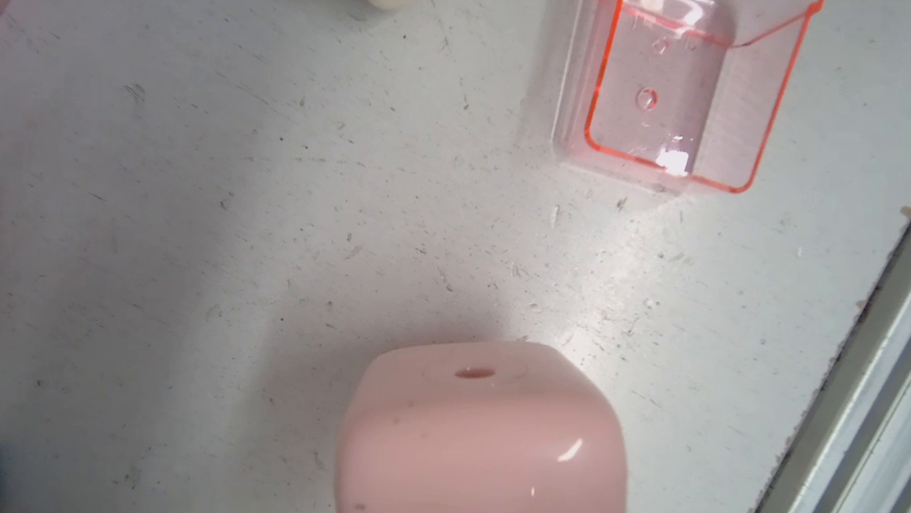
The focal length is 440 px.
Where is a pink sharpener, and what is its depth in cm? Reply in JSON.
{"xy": [480, 477], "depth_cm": 7.8}
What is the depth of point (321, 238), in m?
0.145
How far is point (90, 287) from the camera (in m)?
0.141
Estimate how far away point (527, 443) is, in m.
0.080
